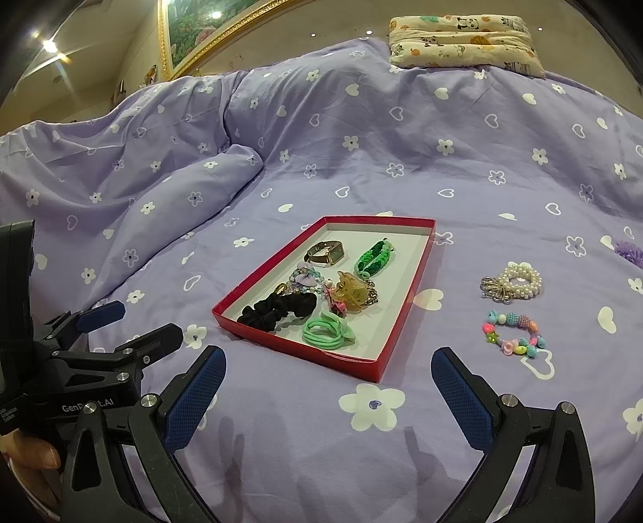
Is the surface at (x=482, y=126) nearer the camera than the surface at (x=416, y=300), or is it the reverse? the surface at (x=416, y=300)
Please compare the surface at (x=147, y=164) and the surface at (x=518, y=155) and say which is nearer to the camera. the surface at (x=518, y=155)
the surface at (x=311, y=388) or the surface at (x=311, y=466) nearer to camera the surface at (x=311, y=466)
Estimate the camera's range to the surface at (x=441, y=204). 42.7 cm
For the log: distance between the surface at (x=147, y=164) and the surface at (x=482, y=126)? 97.5 cm
